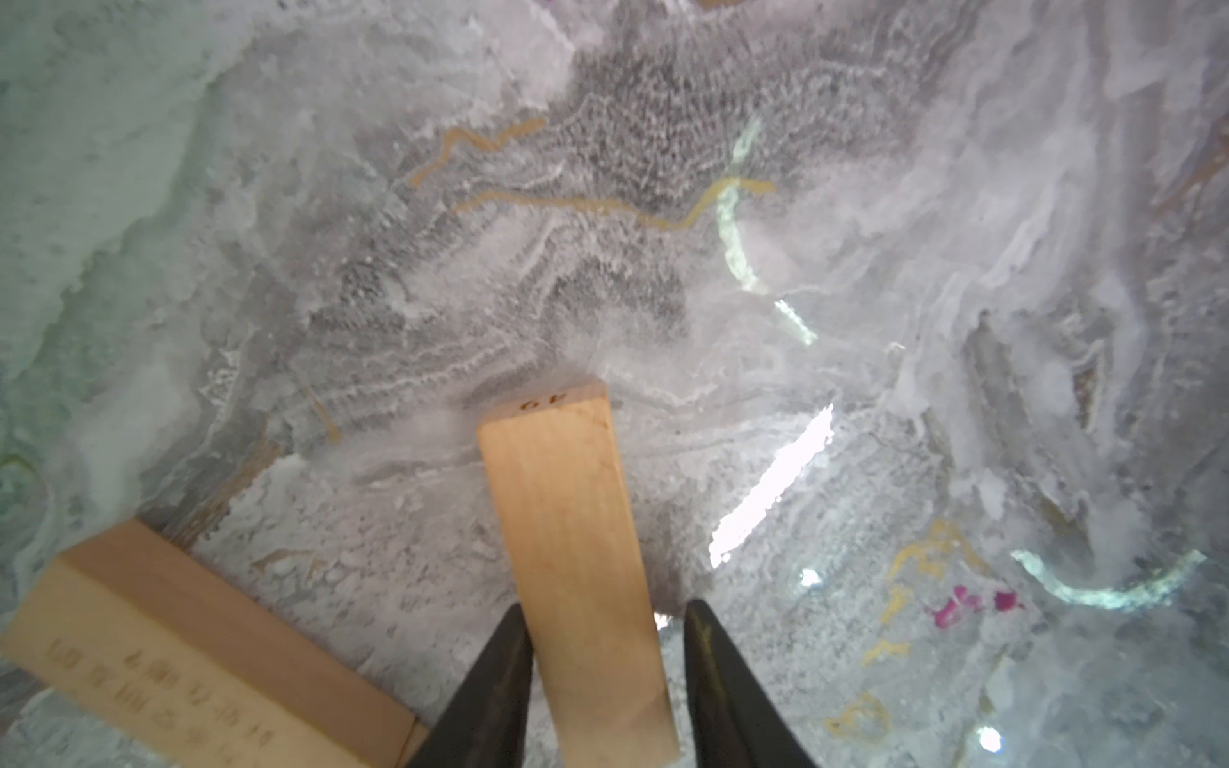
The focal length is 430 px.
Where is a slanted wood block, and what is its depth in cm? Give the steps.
Position in the image: (548, 446)
Opposite edges: (519, 597), (643, 571)
Span in pixels = √((643 - 519)² + (597 - 571)²) = 127 px
Real span ≈ 2.4 cm
Distance = focal length · real span / span in pixels = 430 · 2.4 / 127 = 8.1 cm
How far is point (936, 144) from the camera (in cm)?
8.5
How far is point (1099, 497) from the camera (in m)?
0.099
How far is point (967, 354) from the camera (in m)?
0.093
